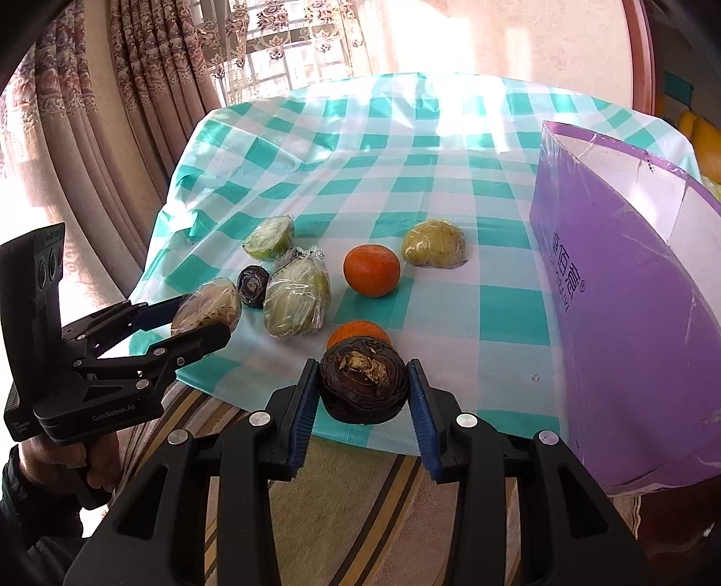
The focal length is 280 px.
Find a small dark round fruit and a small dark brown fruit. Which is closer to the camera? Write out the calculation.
Small dark round fruit: at (253, 277), depth ≈ 23.9 cm
Small dark brown fruit: at (364, 375), depth ≈ 10.6 cm
Comparison: 10.6 < 23.9
Closer: small dark brown fruit
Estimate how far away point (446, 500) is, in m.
0.105
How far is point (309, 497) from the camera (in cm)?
11.4
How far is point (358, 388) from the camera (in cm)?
10.4
